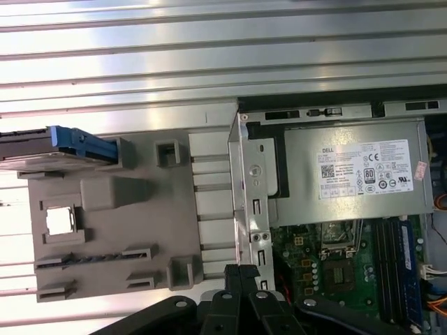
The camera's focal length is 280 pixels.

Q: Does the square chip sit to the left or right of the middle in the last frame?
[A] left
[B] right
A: B
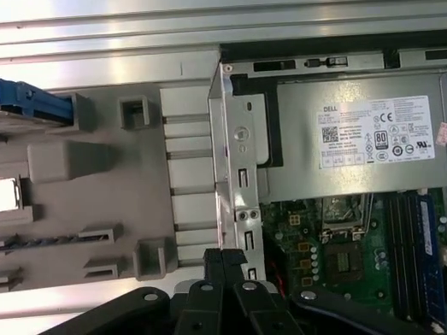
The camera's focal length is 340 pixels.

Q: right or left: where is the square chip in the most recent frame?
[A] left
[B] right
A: B
